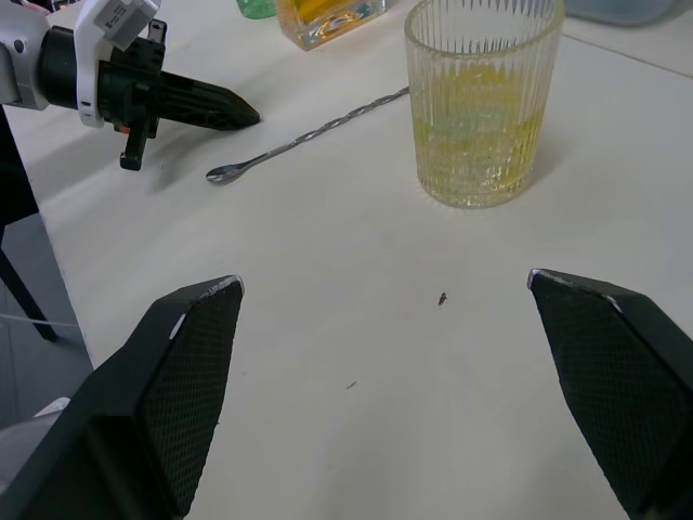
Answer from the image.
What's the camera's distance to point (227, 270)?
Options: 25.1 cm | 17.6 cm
25.1 cm
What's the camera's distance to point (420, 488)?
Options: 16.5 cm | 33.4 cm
16.5 cm
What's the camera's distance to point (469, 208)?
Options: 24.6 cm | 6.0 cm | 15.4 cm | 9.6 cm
24.6 cm
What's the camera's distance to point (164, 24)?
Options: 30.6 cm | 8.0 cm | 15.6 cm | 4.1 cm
30.6 cm
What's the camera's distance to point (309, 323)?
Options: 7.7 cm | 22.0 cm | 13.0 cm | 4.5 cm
22.0 cm
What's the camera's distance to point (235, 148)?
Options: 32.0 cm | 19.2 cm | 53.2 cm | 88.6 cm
32.0 cm
